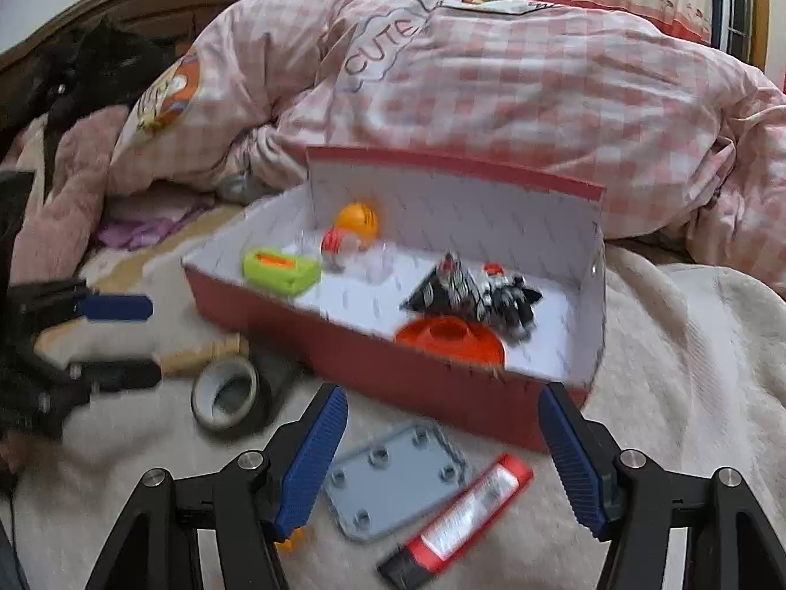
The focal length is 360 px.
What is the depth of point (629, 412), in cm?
18.6
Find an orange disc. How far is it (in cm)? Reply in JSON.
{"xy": [450, 338], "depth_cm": 21.1}
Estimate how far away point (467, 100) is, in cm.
28.7
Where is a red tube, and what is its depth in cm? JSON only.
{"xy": [461, 525], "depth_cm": 12.7}
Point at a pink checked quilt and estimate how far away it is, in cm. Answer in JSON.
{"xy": [531, 80], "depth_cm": 26.4}
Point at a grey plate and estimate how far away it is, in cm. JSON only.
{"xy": [395, 478], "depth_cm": 15.1}
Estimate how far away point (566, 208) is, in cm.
25.6
